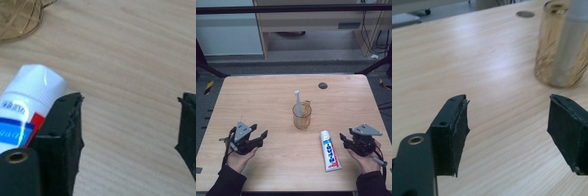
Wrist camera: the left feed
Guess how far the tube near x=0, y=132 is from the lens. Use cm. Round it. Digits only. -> 14
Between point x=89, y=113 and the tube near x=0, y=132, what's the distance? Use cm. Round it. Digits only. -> 7
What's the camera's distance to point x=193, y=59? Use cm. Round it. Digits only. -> 23
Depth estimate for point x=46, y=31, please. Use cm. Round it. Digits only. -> 25
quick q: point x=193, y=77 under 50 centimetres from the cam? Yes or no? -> Yes
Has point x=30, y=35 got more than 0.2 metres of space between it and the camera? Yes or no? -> Yes
